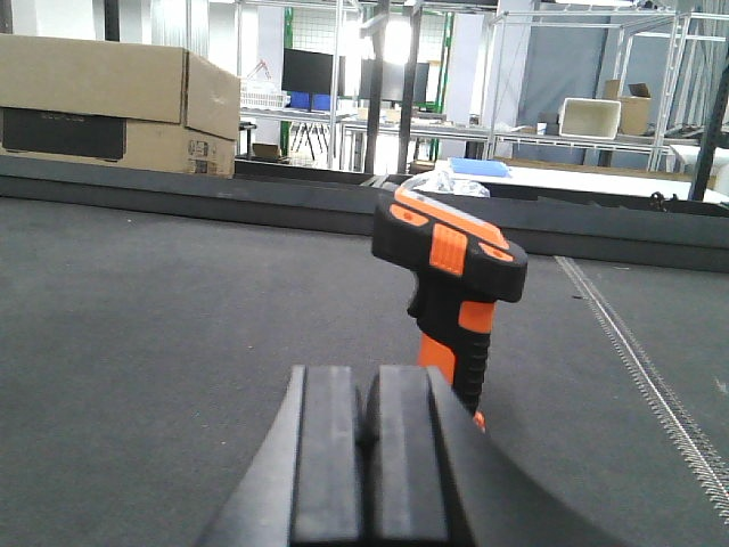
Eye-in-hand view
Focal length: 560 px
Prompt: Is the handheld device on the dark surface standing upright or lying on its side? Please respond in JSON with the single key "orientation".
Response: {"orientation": "upright"}

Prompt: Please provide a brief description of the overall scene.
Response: A black and orange handheld device stands on a dark, flat surface, with the gripper's fingers visible in the foreground. A cardboard box rests toward the back left. Beyond the surface is a workspace with metal shelving, monitors and assorted containers.

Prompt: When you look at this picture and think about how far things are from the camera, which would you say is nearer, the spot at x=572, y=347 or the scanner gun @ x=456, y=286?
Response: the scanner gun @ x=456, y=286

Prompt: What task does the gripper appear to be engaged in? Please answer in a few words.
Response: Possibly approaching a handheld device to grasp it

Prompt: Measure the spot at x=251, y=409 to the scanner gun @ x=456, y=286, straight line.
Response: around 20.3 centimeters

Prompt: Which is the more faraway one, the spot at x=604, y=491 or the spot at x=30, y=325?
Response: the spot at x=30, y=325

